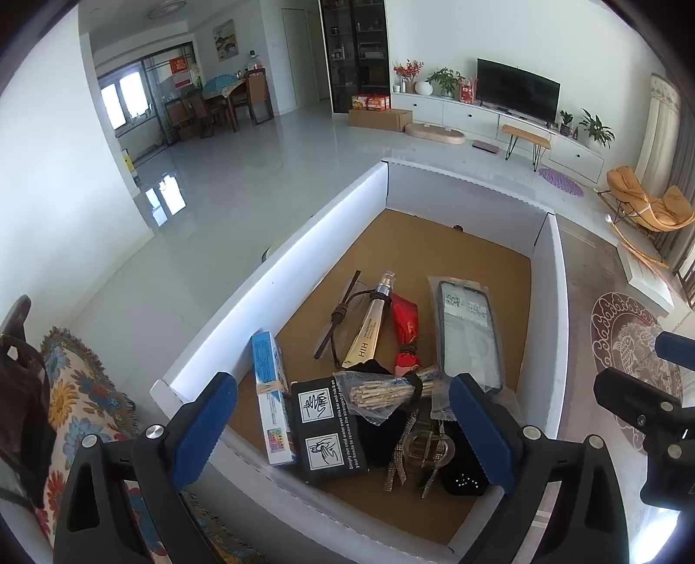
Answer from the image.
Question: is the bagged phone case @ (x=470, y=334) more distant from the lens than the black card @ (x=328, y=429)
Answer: Yes

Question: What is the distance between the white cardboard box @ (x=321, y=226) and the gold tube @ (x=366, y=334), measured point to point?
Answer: That's roughly 151 millimetres.

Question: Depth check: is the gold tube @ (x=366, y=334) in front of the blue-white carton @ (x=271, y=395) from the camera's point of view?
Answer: No

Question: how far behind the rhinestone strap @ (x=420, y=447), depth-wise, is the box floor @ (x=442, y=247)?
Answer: 214 millimetres farther.

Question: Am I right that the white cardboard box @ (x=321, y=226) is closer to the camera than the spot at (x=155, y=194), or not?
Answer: Yes

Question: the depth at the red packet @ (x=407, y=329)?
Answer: About 303 millimetres from the camera.

